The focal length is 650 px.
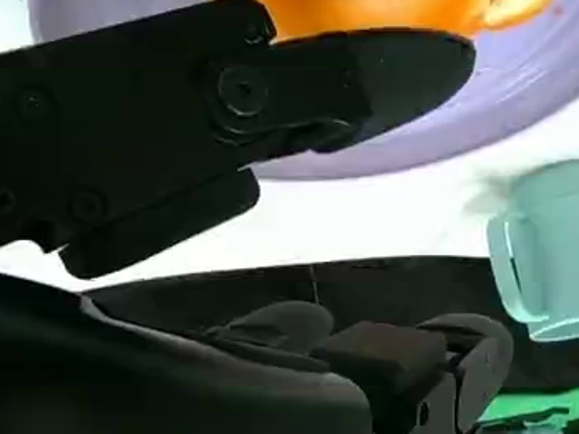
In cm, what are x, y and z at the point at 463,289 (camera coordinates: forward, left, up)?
(84.5, -23.2, -9.6)

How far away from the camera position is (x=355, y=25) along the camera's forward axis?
0.158m

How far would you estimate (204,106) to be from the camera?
0.266ft

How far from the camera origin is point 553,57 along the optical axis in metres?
0.244

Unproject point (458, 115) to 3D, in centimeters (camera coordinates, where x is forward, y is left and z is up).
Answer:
(27.7, -7.3, 4.4)

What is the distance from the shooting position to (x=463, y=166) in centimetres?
36.5

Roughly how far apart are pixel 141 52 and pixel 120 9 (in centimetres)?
14.0

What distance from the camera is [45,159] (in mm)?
72

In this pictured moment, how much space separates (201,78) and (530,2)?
0.133m

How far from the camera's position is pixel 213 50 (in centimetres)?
8.2

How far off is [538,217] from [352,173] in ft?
0.456

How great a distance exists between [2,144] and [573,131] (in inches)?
12.78

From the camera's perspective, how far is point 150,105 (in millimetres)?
78

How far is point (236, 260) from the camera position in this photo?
47.2 centimetres

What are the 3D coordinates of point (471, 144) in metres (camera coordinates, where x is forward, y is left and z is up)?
(0.280, -0.080, 0.032)

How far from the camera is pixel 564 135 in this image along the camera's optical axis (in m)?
0.339

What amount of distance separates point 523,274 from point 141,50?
325mm
